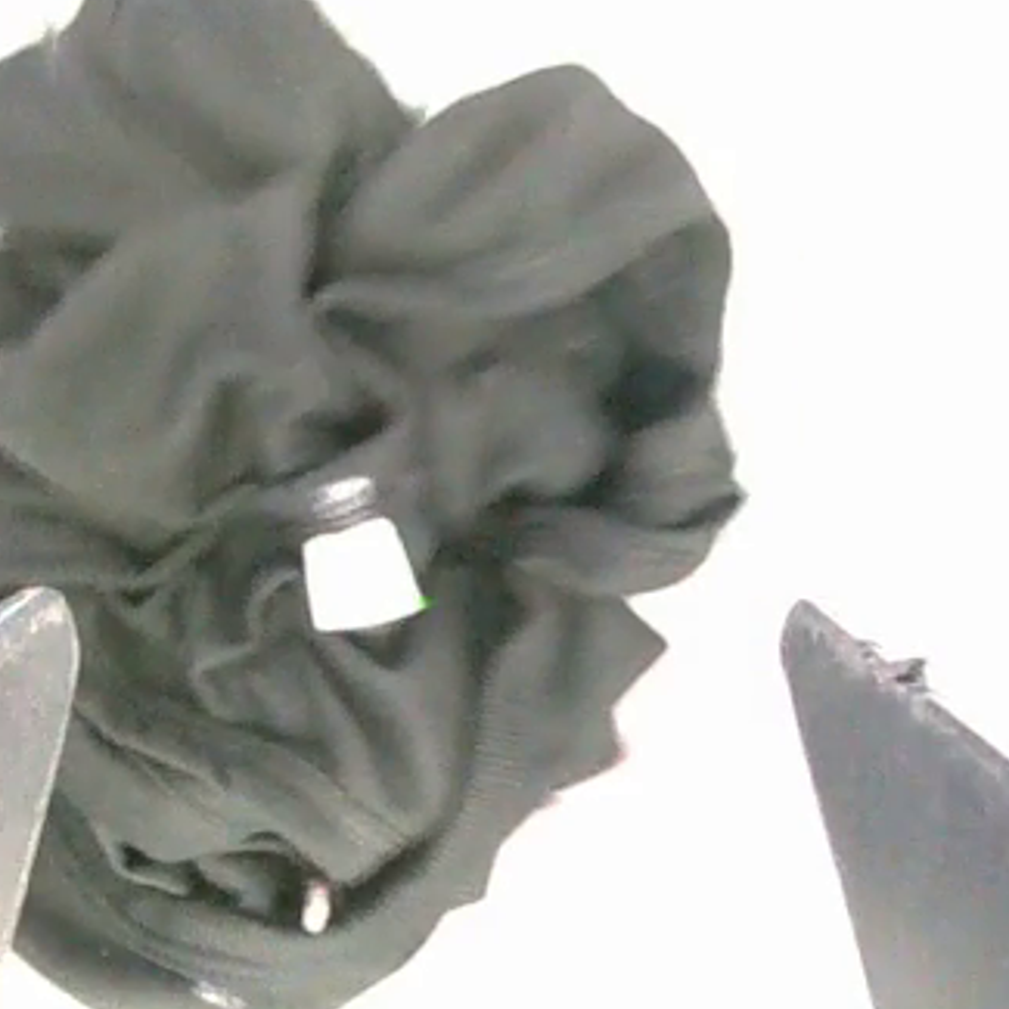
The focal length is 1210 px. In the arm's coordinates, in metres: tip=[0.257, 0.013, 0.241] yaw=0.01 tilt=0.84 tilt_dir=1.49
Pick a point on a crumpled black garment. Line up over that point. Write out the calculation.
Crumpled black garment: at (312, 634)
Spot straight below the gripper: (399, 540)
Gap right in the picture ≈ -0.018 m
Gap up in the picture ≈ -0.020 m
Picture right, in the arm's axes = (cos(yaw), sin(yaw)) = (cos(0.01), sin(0.01)) = (1.000, 0.010)
Picture up, in the arm's axes = (-sin(yaw), cos(yaw)) = (-0.010, 1.000)
Move = gap right × picture right + gap up × picture up = -0.018 × (1.000, 0.010) + (-0.020) × (-0.010, 1.000) = (-0.018, -0.020) m
Target = tip + move = (0.257, 0.013) + (-0.018, -0.020) = (0.239, -0.007) m
Length of the move = √((-0.018)² + (-0.020)²) = 0.027 m
Lined up already (within 0.02 m)? 0.027 ≥ 0.02, so no
